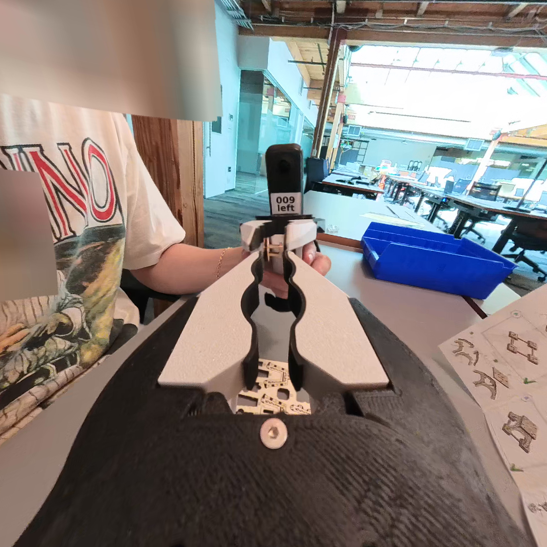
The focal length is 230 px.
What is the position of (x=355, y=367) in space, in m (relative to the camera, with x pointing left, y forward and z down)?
(-0.024, 0.068, 0.028)

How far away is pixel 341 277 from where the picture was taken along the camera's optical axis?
57.1cm

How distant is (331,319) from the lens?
8.3 centimetres

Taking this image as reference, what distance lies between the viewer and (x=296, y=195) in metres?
0.292

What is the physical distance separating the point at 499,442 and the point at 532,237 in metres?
3.784

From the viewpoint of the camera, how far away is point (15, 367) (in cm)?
24.0

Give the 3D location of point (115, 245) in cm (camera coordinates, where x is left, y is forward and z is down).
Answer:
(22.8, 33.2, -4.1)

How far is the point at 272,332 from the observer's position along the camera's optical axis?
14.35 inches

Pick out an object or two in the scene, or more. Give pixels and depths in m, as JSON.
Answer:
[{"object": "instruction sheet", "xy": [503, 370], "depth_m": 0.284}, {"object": "blue bin", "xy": [429, 260], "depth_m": 0.534}, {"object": "punched wooden sheet", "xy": [272, 385], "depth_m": 0.275}, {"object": "grey table", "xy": [385, 298], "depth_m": 0.505}]

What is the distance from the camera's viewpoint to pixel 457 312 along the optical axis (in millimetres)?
497

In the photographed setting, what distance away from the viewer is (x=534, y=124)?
4586mm

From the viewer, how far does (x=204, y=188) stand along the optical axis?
4312 millimetres

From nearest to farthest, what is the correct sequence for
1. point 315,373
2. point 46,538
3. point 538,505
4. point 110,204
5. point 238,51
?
1. point 46,538
2. point 315,373
3. point 538,505
4. point 110,204
5. point 238,51

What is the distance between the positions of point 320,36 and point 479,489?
5826mm

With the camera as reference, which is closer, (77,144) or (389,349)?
(389,349)

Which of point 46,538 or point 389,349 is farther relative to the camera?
point 389,349

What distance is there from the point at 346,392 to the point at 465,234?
519.5cm

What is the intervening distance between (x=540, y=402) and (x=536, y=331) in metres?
0.079
